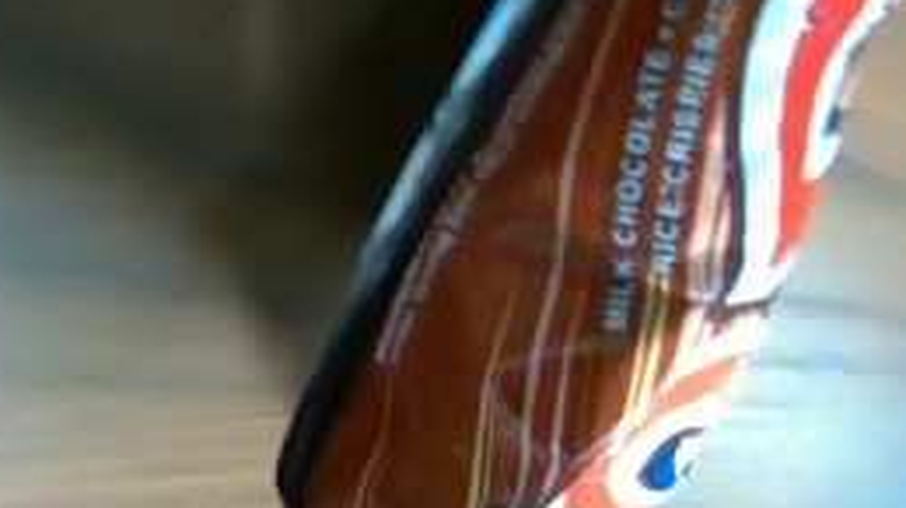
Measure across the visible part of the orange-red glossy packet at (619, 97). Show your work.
Physical size ~ 2.8 cm
Edge pixels: (492, 16), (805, 215)
Size in the image = sqrt((805 - 492)**2 + (215 - 16)**2) = 371 px
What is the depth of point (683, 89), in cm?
7.9
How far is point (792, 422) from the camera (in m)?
0.194
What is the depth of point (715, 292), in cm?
8.3
